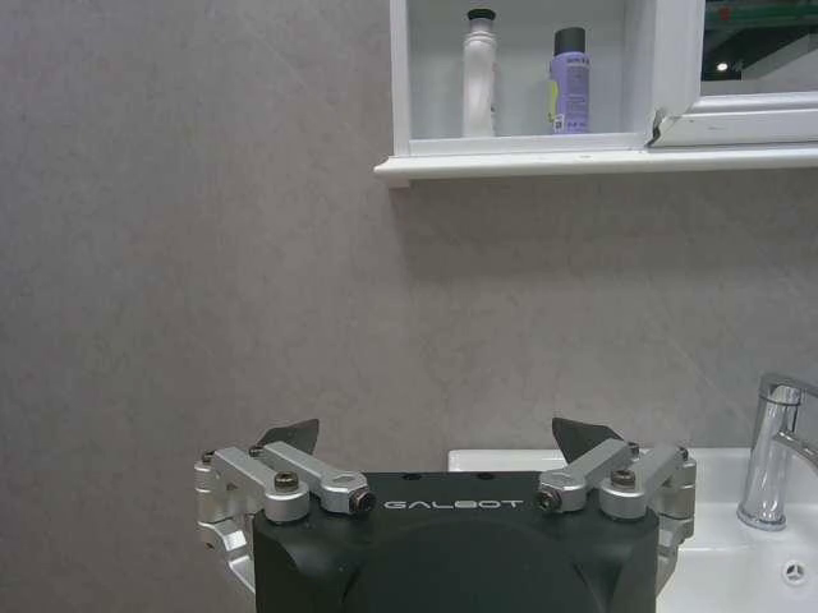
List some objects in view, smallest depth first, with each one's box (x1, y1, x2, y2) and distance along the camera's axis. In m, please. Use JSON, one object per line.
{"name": "white wall cabinet", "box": [374, 0, 818, 186], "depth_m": 0.527}
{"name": "purple bottle", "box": [548, 27, 589, 134], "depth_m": 0.560}
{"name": "white bottle", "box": [463, 9, 497, 138], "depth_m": 0.566}
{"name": "white sink", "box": [449, 450, 818, 613], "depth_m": 0.585}
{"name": "silver faucet", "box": [737, 373, 818, 531], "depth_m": 0.620}

